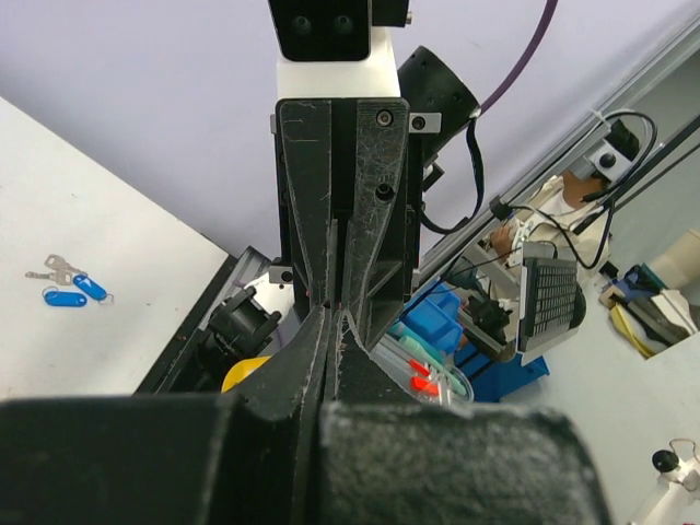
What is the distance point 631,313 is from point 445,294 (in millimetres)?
1846

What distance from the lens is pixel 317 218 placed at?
0.176 metres

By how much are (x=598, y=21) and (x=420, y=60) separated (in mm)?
530

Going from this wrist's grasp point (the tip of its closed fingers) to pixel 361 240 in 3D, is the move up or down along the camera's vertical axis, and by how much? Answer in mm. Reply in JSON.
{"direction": "up", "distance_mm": 28}

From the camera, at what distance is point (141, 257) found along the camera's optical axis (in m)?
0.686

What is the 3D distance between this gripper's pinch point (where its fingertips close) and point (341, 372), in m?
0.061

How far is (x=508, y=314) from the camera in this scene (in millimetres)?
1485

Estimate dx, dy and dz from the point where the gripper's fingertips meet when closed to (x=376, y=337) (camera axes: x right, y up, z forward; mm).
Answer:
(18, -14, 39)

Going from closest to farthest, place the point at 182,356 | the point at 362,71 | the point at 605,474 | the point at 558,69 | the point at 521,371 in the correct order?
the point at 362,71 → the point at 182,356 → the point at 558,69 → the point at 605,474 → the point at 521,371

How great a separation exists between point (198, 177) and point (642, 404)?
7.645 ft

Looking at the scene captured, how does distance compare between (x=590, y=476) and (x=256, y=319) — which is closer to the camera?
(x=590, y=476)

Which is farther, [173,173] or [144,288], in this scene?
[173,173]

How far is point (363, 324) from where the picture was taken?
0.569 ft

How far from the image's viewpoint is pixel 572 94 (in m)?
0.663

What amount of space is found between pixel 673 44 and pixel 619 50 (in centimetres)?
6.3

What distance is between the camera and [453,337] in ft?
3.700

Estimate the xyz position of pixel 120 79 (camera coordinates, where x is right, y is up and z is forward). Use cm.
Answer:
(-39.0, 32.3, 73.1)

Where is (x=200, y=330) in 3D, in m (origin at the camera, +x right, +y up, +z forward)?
(-0.224, -0.097, 0.653)

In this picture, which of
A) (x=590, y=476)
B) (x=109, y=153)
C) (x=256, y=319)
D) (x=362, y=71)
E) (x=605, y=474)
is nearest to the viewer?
(x=590, y=476)

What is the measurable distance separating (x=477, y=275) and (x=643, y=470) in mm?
1256

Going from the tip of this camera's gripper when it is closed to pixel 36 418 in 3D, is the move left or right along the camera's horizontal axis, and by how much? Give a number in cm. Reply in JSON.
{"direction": "left", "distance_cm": 1.9}

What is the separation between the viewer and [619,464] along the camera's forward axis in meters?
2.022

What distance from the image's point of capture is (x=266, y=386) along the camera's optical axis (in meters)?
0.082

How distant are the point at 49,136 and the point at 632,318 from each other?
2.768m

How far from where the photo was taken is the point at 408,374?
0.966 meters

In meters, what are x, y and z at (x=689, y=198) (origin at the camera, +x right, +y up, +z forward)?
(2.339, 0.471, 2.907)

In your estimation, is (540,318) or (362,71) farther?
(540,318)
